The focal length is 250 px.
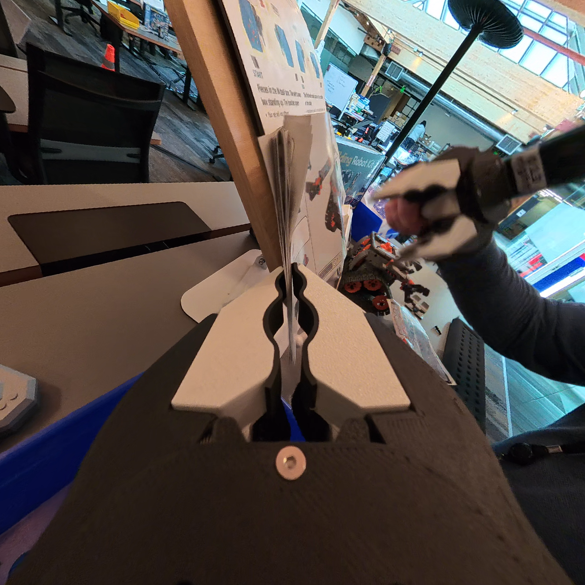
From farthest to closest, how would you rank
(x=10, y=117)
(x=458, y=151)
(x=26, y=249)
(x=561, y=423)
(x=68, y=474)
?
(x=10, y=117)
(x=561, y=423)
(x=26, y=249)
(x=458, y=151)
(x=68, y=474)

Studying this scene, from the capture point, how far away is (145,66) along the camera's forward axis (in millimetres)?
4249

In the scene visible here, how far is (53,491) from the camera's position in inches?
7.22

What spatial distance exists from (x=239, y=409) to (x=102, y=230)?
423 mm

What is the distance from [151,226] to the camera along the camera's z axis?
0.420 metres

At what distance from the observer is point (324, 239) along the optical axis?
0.216 m

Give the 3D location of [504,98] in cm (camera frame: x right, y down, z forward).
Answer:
(428.6, -391.6, 495.3)

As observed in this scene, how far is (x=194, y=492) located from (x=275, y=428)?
211mm

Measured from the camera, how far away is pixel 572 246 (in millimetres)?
4227

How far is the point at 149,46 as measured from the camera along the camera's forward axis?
4.637 meters

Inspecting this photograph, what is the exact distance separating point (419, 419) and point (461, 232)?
24.5cm

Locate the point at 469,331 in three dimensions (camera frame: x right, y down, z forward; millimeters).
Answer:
(484, 106, 672)

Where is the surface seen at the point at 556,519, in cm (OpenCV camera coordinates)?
(30.6, 26.3, 28.5)

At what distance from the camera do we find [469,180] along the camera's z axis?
246 mm

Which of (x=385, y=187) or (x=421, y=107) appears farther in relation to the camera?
(x=421, y=107)

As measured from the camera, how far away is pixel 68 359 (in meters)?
0.249

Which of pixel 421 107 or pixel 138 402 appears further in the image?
pixel 421 107

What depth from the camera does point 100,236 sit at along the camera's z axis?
0.360m

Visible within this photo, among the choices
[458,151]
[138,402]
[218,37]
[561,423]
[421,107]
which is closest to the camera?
[138,402]

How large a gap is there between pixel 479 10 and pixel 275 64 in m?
1.664

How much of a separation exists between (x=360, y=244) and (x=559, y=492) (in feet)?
1.548

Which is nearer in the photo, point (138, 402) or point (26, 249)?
point (138, 402)

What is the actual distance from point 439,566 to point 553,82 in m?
7.714
